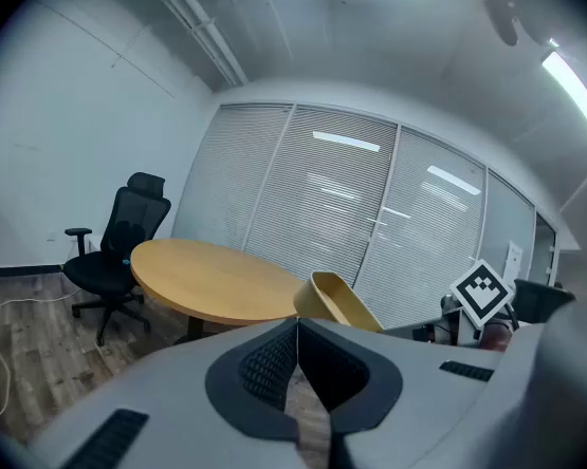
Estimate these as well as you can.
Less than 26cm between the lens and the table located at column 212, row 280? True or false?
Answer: false
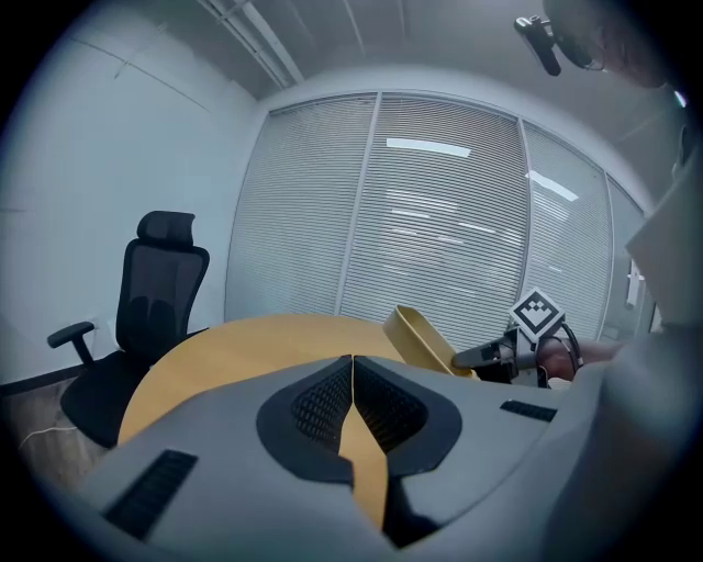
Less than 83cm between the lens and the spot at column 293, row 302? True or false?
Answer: false
